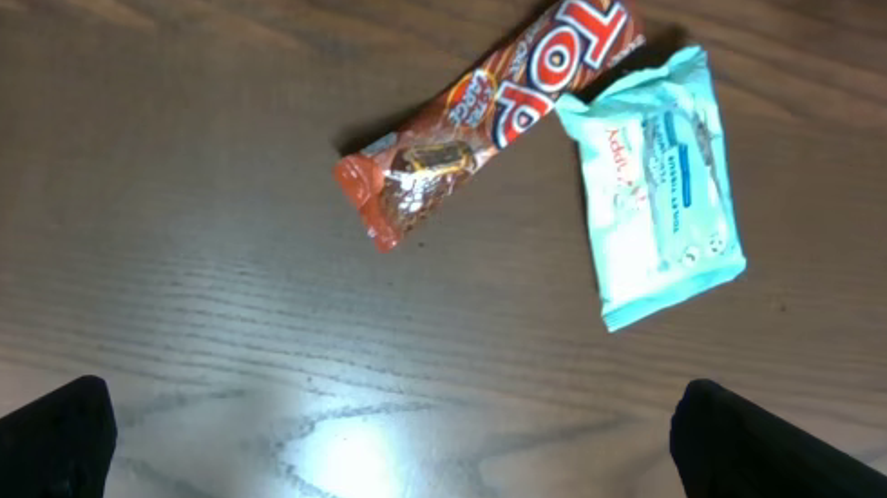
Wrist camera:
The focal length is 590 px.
### Gripper needs to go left or right to reach the teal packet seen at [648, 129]?
That's right.

